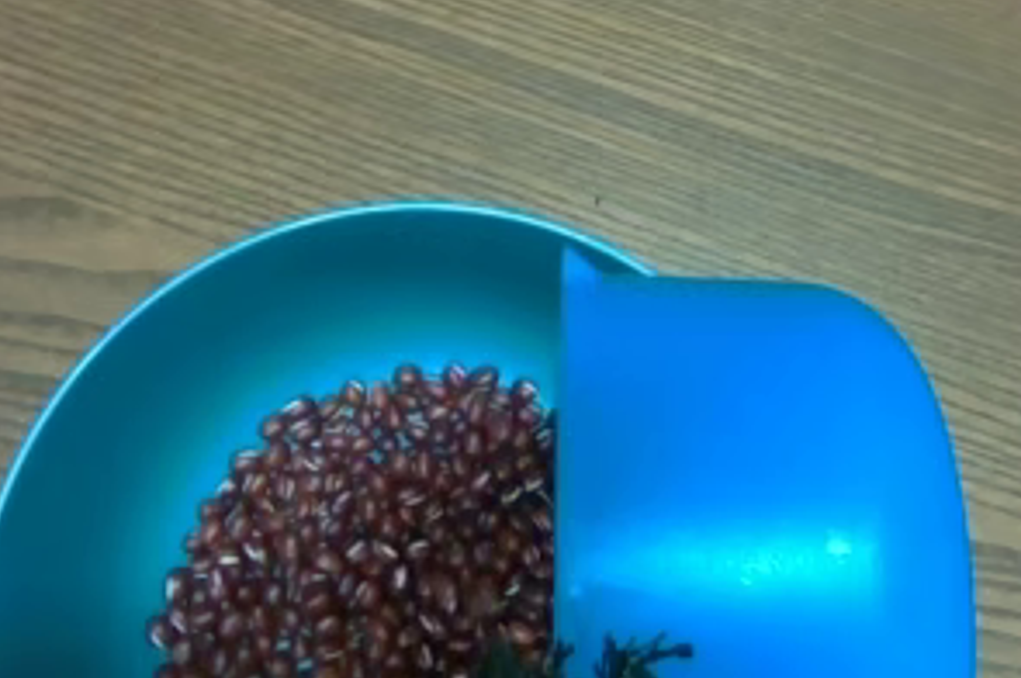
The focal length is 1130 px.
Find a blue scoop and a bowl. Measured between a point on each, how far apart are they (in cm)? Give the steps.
Blue scoop: at (759, 496), depth ≈ 11.3 cm
Bowl: at (375, 288), depth ≈ 26.0 cm
Difference across the image ≈ 7.1 cm
Depth difference = 26.0 - 11.3 = 14.7 cm
Distance = √(difference across the image² + depth difference²) = √(7.1² + 14.7²) = 16.3 cm
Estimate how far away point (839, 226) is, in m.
0.36
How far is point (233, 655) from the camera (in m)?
0.26
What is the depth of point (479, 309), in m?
0.27
